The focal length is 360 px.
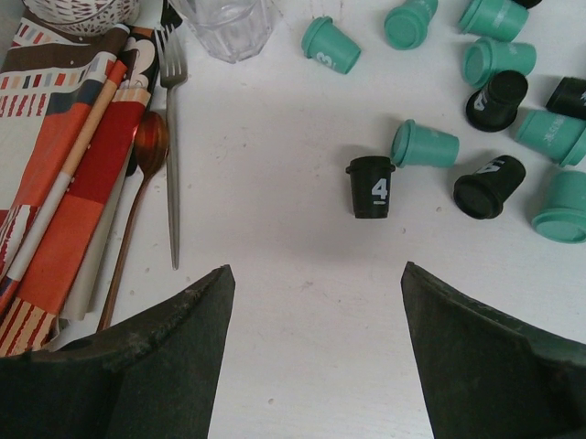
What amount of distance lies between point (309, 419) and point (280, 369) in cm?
4.0

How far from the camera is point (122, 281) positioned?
0.30 meters

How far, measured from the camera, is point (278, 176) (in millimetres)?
299

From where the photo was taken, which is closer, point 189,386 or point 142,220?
point 189,386

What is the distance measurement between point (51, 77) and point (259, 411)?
0.35 m

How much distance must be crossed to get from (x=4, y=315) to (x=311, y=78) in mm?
324

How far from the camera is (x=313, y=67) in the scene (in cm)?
31.7

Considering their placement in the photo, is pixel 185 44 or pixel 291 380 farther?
pixel 185 44

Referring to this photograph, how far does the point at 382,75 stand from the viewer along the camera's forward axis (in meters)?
0.30

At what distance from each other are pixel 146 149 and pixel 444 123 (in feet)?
0.83

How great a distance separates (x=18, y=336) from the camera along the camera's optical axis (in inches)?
10.89

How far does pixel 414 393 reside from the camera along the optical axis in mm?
249

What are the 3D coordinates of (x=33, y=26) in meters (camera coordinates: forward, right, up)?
(0.370, -0.271, 0.203)

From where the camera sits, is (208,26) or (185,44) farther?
(185,44)

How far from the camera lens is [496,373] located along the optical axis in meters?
0.07

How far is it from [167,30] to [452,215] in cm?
30.3

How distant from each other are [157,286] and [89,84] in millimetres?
184

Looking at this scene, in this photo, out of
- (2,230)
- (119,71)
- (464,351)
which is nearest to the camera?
(464,351)

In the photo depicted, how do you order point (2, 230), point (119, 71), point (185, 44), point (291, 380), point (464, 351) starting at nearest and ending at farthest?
point (464, 351) → point (291, 380) → point (2, 230) → point (119, 71) → point (185, 44)

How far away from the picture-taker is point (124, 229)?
0.31m

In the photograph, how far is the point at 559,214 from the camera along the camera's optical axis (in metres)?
0.23

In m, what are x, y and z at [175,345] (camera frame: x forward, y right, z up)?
(0.084, -0.028, -0.029)

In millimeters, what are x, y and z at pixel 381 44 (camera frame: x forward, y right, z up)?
(311, 76, 155)
